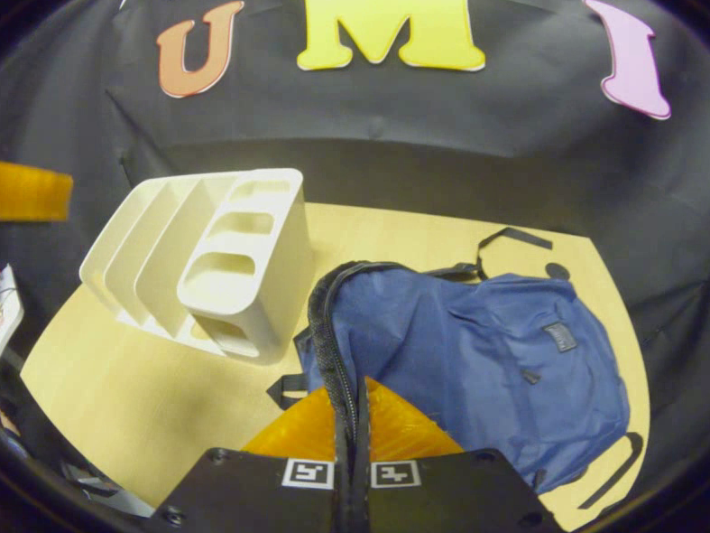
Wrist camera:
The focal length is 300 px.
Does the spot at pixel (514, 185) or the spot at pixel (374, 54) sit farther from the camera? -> the spot at pixel (514, 185)
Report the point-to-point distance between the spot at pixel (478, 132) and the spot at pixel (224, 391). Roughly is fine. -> 65 cm
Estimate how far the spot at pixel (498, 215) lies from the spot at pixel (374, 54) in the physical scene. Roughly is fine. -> 47 cm
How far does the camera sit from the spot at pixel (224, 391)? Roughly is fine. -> 35 cm
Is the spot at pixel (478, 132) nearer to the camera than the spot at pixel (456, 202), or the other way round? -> the spot at pixel (478, 132)
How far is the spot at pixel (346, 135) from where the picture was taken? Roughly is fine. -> 57 cm
